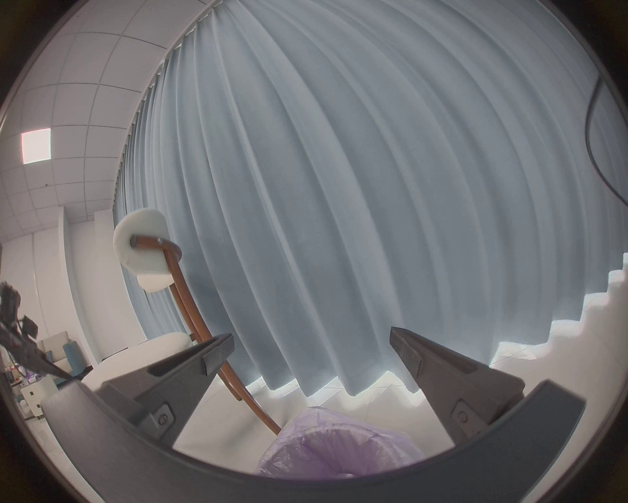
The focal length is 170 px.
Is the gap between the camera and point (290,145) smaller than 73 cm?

Yep.

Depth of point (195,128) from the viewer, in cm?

Measured from the camera, point (195,128) is 57.5 cm away.

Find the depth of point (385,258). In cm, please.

Point (385,258) has a depth from the camera of 33.4 cm.

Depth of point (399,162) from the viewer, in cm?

Point (399,162) sits 36.3 cm from the camera.

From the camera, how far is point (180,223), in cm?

The camera sees point (180,223) at a depth of 66.7 cm.

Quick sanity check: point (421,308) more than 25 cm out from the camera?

Yep.

